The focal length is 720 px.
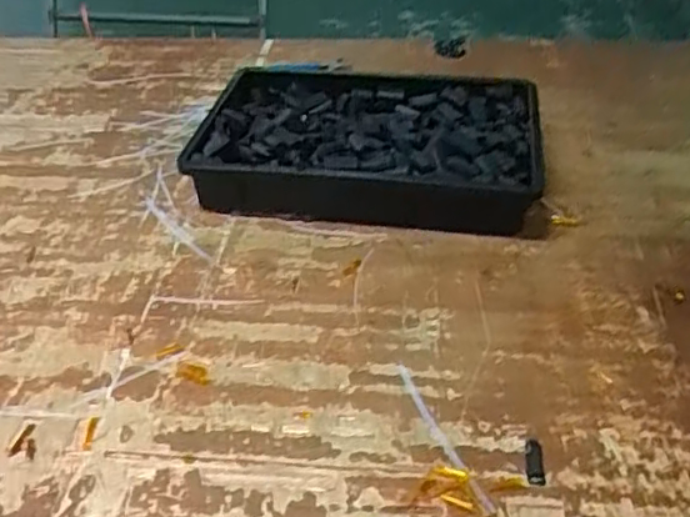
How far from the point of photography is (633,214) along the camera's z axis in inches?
29.48

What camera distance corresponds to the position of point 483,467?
51.8cm

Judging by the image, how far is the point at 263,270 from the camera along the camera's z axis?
697 millimetres

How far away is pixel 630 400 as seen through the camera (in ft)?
1.844

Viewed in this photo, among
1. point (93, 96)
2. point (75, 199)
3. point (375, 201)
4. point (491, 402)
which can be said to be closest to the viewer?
point (491, 402)

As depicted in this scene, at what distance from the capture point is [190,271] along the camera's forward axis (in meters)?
0.698

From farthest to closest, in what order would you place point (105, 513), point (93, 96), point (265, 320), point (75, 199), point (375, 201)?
point (93, 96) → point (75, 199) → point (375, 201) → point (265, 320) → point (105, 513)

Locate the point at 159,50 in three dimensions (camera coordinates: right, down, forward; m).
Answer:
(-0.273, -0.307, 1.058)

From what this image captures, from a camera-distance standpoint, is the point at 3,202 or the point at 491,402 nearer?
the point at 491,402

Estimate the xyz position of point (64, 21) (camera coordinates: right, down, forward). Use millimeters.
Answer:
(-679, -573, 1738)

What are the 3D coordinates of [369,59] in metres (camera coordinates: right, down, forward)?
(0.036, -0.298, 1.072)

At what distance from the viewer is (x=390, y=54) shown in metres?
1.077

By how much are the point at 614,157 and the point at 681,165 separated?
0.074 meters

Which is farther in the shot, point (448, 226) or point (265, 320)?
point (448, 226)

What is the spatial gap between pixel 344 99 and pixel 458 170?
21.7cm

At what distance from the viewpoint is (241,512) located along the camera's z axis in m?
0.497

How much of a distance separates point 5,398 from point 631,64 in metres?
0.909

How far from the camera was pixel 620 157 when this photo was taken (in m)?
0.842

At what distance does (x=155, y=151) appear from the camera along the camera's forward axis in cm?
86.6

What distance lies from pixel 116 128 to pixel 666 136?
675 millimetres

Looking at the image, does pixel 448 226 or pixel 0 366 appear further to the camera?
pixel 448 226

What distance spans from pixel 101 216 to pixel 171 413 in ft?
0.944

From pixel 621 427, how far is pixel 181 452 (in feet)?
1.089
